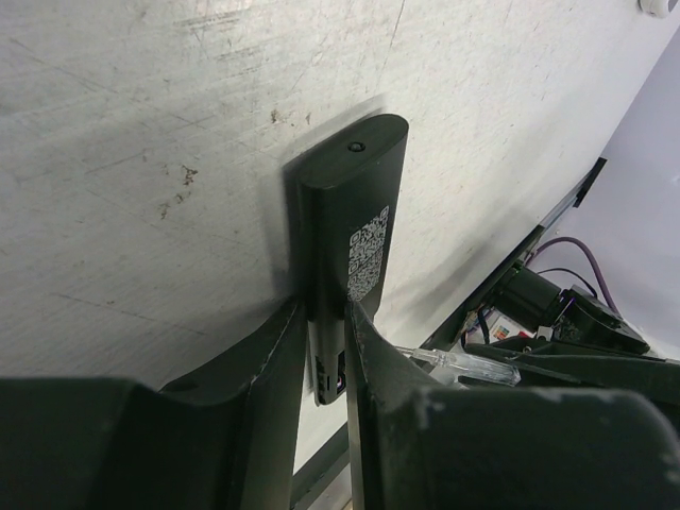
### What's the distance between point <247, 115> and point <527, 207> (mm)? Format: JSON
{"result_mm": 368}

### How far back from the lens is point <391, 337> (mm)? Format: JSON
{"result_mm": 281}

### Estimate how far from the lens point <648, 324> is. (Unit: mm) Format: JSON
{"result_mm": 704}

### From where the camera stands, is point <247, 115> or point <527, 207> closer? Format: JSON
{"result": "point <247, 115>"}

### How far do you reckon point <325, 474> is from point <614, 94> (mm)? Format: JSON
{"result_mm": 455}

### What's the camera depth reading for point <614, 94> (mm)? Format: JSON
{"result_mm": 408}

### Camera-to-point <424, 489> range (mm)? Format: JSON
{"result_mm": 30}

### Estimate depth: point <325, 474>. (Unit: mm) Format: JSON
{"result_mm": 364}

